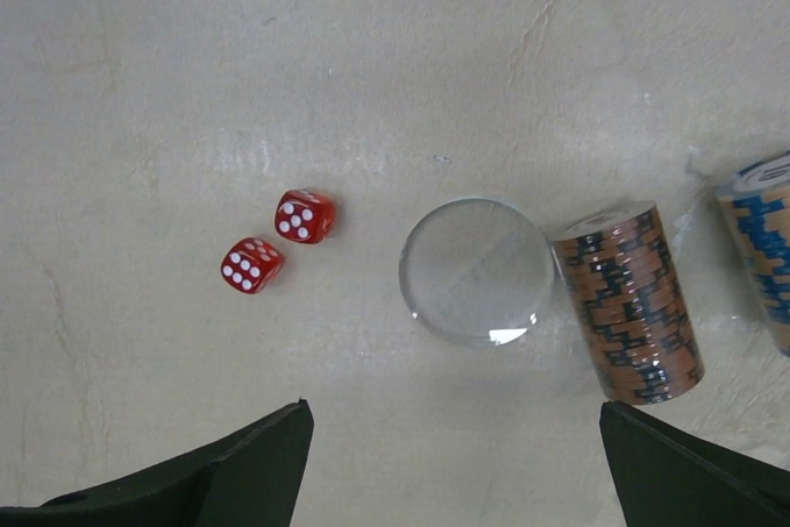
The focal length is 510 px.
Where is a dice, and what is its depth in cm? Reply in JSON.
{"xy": [305, 208], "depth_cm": 19.5}
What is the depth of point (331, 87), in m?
0.197
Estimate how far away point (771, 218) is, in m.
0.164
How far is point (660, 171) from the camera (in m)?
0.196
